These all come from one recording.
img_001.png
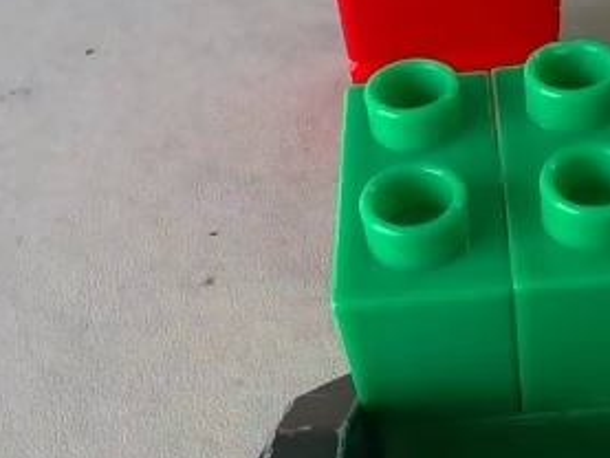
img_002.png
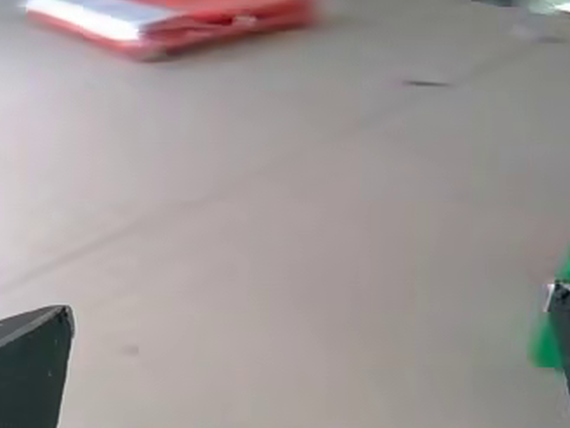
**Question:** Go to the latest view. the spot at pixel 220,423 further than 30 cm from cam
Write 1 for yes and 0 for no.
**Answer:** 0

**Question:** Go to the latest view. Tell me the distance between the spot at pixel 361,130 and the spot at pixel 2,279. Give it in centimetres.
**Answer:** It comes to 24.8 cm.

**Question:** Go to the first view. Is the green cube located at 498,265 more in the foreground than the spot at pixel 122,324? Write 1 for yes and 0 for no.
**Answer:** 1

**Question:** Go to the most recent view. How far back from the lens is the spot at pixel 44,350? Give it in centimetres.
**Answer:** Its depth is about 8.8 cm.

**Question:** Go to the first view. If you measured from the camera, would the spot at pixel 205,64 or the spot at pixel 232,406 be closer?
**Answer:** The spot at pixel 232,406, I think.

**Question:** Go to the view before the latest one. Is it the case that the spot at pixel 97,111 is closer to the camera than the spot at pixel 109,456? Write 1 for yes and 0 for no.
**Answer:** 0

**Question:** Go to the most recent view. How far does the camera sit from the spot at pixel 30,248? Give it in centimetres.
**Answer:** 33.0 cm, roughly.

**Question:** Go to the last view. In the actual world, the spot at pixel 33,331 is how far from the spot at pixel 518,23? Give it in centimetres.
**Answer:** ~68.4 cm

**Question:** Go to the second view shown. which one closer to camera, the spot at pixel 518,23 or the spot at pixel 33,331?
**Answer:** That would be the spot at pixel 33,331.

